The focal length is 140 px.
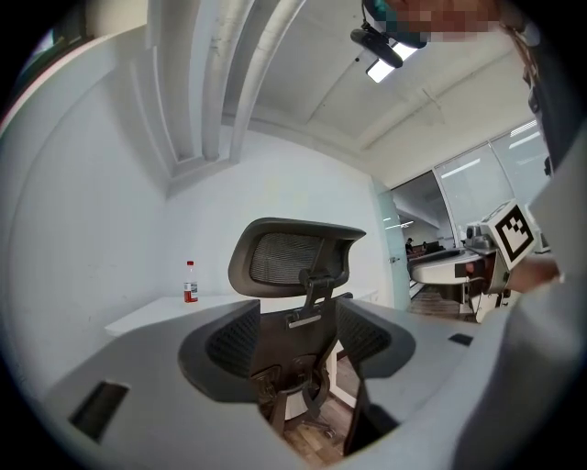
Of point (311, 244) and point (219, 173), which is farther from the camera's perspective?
point (219, 173)

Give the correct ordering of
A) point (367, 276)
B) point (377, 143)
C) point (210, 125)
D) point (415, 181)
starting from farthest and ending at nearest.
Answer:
point (377, 143)
point (415, 181)
point (367, 276)
point (210, 125)

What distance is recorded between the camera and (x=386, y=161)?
2407mm

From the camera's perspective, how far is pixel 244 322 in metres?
0.067

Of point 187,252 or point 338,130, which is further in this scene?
point 338,130

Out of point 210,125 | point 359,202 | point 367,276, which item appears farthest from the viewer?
point 359,202

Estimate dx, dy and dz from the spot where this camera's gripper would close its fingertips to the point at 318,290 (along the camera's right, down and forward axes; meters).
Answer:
(0.038, 0.062, 0.154)

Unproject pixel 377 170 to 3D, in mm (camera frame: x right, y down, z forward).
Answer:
(1746, -1352, 2567)

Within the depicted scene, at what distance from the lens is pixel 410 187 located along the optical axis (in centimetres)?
228.3

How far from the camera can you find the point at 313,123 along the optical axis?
203.4 cm

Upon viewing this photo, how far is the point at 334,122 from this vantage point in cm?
209.6

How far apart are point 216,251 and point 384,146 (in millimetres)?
3539

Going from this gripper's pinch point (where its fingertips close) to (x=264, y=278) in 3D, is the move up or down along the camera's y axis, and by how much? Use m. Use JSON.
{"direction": "down", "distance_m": 0.040}

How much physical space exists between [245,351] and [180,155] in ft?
4.800

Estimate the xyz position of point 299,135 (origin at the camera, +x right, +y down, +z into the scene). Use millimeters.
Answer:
(53, -1458, 1808)

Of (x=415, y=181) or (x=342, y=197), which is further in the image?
(x=415, y=181)

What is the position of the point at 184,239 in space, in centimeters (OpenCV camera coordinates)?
(-78.5, 4.1, 82.5)

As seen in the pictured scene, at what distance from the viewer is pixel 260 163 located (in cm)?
125.2

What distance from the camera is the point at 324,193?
152.7cm

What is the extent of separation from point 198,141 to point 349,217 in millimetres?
1716

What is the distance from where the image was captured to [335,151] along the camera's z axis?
2.140m

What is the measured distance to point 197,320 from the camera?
0.049m

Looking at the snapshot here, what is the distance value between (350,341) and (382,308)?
2.9cm

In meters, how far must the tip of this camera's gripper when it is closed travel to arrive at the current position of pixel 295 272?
0.173

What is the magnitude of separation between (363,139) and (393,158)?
734 mm

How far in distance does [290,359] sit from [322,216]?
1.242 meters

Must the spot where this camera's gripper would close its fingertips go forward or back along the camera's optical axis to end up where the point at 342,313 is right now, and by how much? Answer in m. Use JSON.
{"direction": "back", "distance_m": 0.029}
